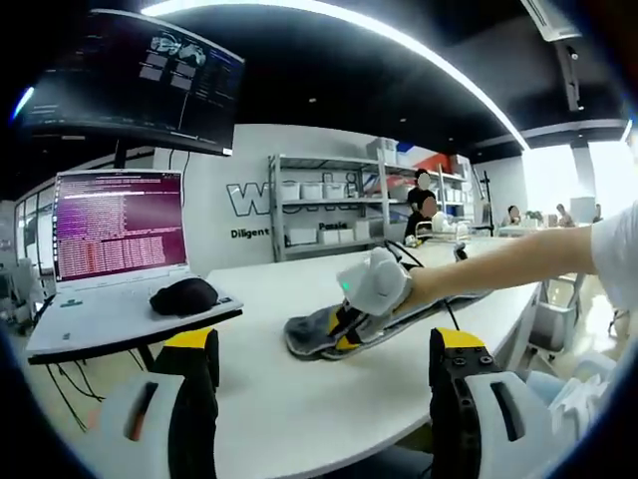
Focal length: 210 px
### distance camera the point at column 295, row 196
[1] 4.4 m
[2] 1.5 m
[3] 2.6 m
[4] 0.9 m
3

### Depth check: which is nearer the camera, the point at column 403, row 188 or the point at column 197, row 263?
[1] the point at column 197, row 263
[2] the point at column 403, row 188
1

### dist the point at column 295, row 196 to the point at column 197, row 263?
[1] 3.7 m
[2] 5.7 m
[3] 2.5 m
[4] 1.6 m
4

